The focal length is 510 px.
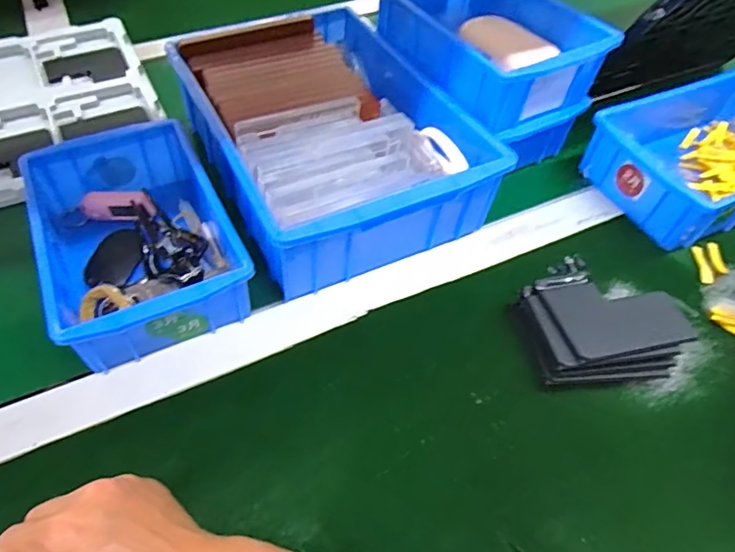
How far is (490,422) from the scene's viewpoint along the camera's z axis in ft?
1.14

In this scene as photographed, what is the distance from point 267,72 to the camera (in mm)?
479

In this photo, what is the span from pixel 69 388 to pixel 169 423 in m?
0.09

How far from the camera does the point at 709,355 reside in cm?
40.2

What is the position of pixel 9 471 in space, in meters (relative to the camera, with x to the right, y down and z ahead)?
(-0.233, 0.127, 0.304)

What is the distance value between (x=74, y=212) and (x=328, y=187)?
0.797 ft

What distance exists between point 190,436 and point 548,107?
402 millimetres

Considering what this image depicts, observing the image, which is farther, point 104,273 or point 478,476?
point 104,273

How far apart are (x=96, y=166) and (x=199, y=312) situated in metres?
0.18

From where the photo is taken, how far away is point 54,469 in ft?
1.02

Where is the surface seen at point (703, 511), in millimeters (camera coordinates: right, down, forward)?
(202, 144, 320)

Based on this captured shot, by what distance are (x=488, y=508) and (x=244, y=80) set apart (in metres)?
0.40

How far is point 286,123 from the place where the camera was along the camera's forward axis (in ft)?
1.35

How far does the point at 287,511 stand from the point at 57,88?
1.669ft

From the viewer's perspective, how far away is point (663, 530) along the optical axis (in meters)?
0.31

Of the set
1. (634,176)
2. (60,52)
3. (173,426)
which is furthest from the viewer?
(60,52)

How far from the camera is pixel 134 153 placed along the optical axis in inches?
17.08

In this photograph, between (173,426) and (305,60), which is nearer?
(173,426)

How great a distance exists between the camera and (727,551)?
1.010ft

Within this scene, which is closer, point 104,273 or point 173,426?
point 173,426

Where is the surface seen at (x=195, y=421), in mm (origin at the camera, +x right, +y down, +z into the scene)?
(-117, 99, 329)

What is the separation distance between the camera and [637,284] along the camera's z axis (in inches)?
17.30

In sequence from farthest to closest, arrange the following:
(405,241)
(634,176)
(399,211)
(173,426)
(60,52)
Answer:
(60,52), (634,176), (405,241), (399,211), (173,426)
